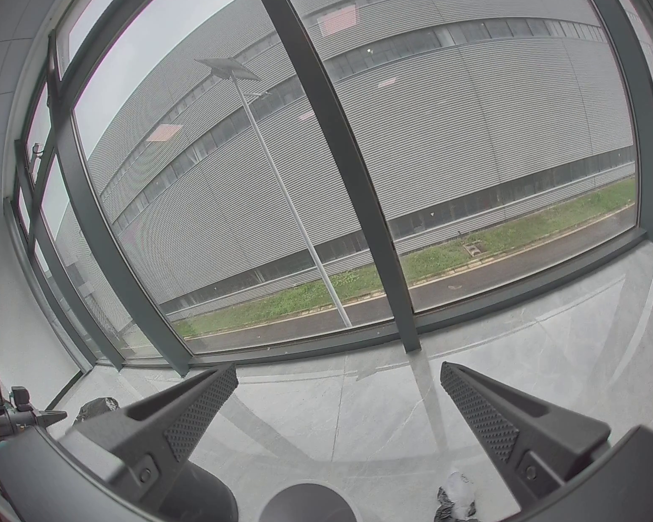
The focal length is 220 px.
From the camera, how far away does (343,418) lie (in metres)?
0.645

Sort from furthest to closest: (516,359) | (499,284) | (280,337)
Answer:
(280,337) > (499,284) > (516,359)

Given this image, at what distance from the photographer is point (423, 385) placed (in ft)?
2.047

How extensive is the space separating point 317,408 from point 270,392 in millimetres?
258

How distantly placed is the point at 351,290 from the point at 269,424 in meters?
0.628

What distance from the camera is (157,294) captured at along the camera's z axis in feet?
3.590

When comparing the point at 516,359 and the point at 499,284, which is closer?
the point at 516,359

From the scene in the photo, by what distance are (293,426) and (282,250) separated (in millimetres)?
662

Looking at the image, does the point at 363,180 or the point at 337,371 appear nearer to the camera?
the point at 363,180

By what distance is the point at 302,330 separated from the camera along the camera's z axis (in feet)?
3.281

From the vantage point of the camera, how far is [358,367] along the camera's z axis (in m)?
0.811

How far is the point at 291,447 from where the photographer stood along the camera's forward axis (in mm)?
605

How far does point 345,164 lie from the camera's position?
0.534 meters

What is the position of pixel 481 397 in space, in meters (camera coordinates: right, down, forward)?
(0.054, 0.048, 0.059)

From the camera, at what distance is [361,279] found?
0.834 metres

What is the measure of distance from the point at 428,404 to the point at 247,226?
88.0 centimetres

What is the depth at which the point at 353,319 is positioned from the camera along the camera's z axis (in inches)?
36.36

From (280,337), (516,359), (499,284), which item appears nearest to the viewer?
(516,359)

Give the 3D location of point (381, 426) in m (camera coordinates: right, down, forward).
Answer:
(0.166, 0.509, 0.568)

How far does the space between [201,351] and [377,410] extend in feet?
3.797

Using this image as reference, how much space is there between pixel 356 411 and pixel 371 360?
0.700ft

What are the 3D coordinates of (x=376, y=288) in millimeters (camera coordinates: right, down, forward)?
(193, 108, 839)

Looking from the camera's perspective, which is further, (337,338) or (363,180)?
(337,338)
